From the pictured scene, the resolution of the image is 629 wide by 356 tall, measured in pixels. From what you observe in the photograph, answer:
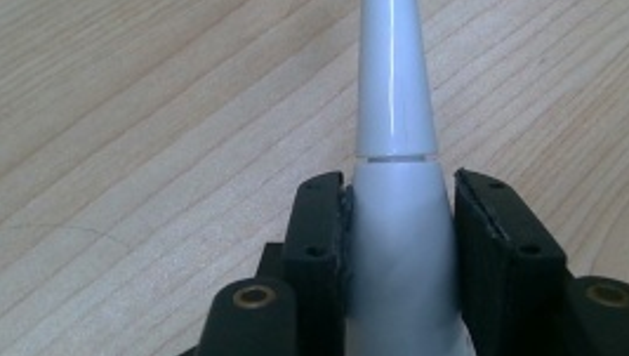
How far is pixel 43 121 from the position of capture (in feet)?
0.484

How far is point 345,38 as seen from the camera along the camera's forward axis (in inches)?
6.01

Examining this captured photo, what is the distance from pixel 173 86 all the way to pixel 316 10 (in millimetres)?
48

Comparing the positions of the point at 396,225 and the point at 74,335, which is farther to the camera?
the point at 74,335

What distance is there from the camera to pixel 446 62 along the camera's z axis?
5.95 inches

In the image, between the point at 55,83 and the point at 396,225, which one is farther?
the point at 55,83

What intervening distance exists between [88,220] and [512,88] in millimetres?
126

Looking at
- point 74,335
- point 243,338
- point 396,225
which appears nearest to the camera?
point 243,338

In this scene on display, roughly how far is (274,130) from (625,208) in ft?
0.341

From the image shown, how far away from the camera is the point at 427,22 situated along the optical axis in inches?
6.05

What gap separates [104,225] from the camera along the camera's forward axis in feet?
0.465

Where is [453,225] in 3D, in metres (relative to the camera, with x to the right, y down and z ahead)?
(0.026, 0.009, 0.095)

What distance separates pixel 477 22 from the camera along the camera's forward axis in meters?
0.154

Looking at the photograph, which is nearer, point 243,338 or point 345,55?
point 243,338

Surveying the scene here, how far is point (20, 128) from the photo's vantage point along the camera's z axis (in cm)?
14.7

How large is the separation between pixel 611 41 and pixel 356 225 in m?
0.114

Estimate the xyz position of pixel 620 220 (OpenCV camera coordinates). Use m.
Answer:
(0.088, 0.012, 0.141)

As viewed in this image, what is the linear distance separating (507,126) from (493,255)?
0.263ft

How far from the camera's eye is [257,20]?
6.05 inches

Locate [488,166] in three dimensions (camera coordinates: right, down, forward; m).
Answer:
(0.050, -0.003, 0.145)

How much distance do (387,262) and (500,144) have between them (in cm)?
7.4

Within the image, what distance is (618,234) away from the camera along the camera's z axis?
14.1 cm

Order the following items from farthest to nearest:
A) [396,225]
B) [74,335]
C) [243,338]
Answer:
[74,335], [396,225], [243,338]
